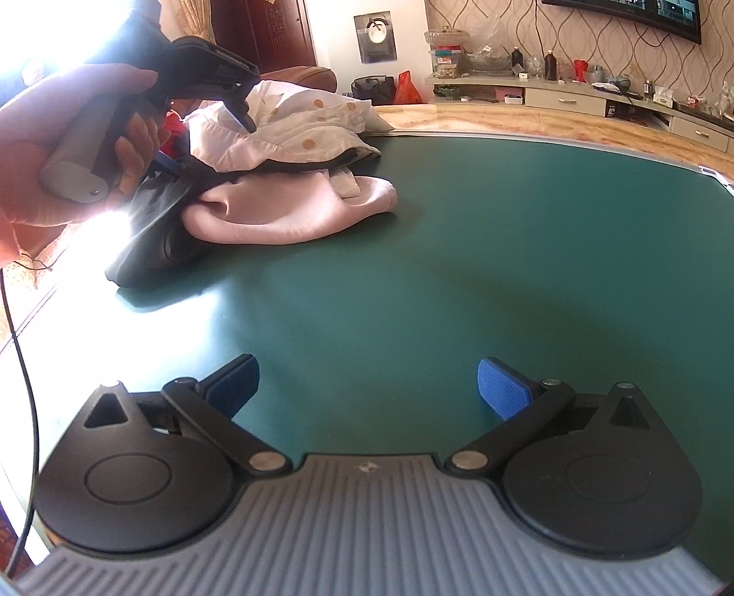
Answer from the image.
distance from the point at (532, 242) to the point at (350, 337), in mm? Answer in JSON.

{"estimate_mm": 153}

Please tell me whether the point at (314, 173) or the point at (306, 34) is farther from the camera. Answer in JSON.

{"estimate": "point at (306, 34)"}

Checking: how far is the point at (532, 242) from my camera right now, in mm? Answer in JSON.

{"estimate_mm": 237}

